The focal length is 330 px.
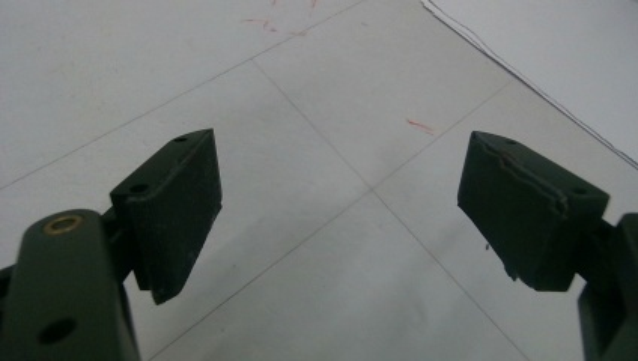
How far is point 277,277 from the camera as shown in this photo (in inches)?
4.68

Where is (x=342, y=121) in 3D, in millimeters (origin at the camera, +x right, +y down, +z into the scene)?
(12, -27, 152)

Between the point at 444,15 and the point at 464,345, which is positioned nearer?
the point at 464,345

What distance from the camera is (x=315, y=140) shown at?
0.146 m

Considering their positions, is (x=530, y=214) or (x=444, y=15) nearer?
(x=530, y=214)

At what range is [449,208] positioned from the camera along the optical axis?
0.135m

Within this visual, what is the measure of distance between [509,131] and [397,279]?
9.1 centimetres

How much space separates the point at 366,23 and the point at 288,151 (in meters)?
0.092

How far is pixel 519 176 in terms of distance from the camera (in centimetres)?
7.7

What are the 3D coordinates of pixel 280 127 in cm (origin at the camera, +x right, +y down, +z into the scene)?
(-1.7, -2.4, 14.8)

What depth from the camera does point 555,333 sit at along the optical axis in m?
0.115

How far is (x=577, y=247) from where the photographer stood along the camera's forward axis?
0.230ft

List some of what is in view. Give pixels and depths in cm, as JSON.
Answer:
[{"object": "paper", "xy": [559, 62], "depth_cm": 17.2}]

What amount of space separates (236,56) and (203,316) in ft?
0.403

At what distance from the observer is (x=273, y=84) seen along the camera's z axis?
0.159 m

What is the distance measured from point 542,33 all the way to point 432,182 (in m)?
0.120

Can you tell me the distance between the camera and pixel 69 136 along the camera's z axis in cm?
14.0

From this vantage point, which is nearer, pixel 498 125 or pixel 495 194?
pixel 495 194
